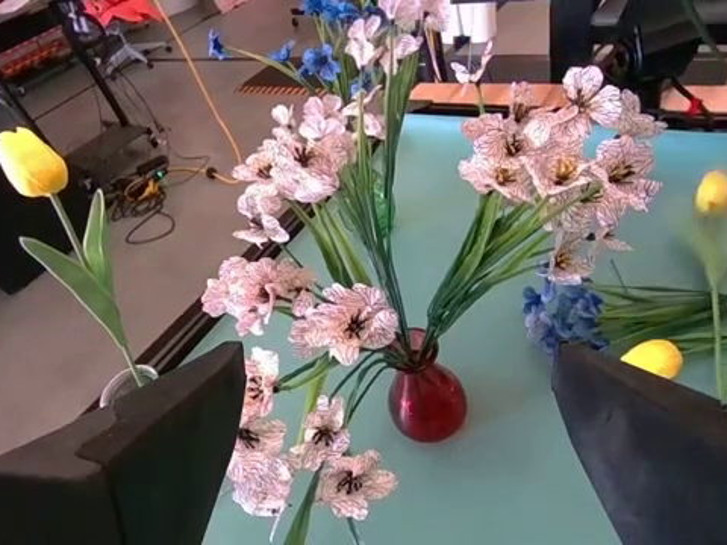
Say how far the red vase near (429,398) is from the yellow tulip near (35,167). Give it in mm. Return JSON. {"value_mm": 331}
Give me the width of the red vase, please. Give it in mm. Return JSON. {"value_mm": 67}
Between the yellow tulip near (35,167) and the red vase, what's closest to the camera? Return JSON. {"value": "yellow tulip"}
